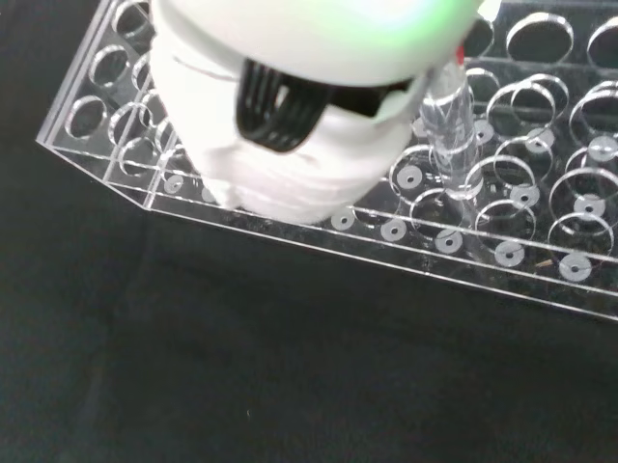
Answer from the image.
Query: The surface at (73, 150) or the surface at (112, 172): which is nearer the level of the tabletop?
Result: surface at (112, 172)
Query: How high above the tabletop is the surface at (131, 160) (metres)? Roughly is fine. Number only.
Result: 0.03
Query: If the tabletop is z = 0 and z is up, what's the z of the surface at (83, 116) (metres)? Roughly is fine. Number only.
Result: 0.06
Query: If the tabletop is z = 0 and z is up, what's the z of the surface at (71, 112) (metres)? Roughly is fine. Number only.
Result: 0.07
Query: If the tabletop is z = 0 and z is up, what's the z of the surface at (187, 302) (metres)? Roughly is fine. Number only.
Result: 0.00
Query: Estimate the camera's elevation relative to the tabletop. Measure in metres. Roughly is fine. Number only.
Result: 0.23
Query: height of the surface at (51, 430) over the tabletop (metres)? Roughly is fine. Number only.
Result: 0.00
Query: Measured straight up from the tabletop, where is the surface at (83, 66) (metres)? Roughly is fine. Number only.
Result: 0.07
